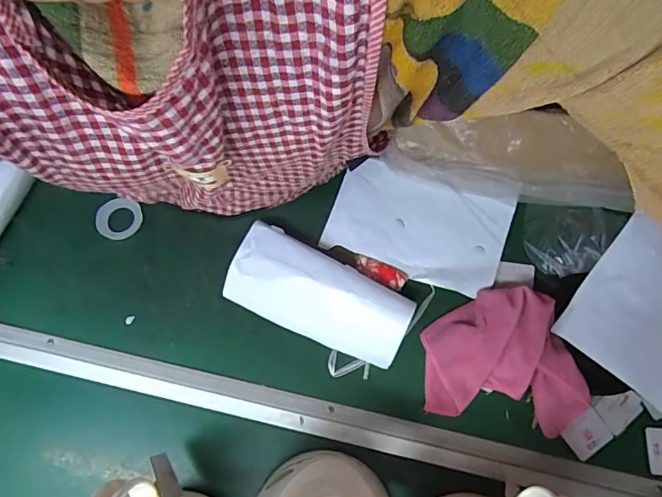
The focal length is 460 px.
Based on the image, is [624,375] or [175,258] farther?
[175,258]

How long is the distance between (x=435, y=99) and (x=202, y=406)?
1.444 ft

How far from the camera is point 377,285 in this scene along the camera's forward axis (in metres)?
0.566

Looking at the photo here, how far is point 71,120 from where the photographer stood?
0.273m

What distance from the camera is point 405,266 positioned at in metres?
0.602

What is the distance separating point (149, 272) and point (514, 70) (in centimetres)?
52.5

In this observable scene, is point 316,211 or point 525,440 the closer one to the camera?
point 525,440

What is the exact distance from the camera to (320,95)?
28.2cm

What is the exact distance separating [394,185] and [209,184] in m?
0.337

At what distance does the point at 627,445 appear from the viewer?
53.8cm

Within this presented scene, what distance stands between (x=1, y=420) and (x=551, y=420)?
641 millimetres

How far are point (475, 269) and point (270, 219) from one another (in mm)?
277

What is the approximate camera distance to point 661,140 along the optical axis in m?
0.197

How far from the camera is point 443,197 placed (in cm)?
61.2

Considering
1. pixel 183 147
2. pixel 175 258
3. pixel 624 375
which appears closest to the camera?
pixel 183 147

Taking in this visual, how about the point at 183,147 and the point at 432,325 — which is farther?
the point at 432,325

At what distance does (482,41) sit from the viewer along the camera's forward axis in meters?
0.225

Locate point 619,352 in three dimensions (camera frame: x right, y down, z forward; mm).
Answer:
(338, 122, 537)

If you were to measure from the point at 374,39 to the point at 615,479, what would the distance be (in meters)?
0.565

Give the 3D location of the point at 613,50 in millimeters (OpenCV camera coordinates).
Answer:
(112, -79, 182)

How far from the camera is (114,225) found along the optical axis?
0.628 metres

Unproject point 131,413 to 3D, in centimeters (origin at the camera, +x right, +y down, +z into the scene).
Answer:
(-24.6, 20.3, 56.5)

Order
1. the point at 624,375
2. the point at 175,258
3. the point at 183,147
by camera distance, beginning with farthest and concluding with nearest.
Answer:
the point at 175,258 → the point at 624,375 → the point at 183,147
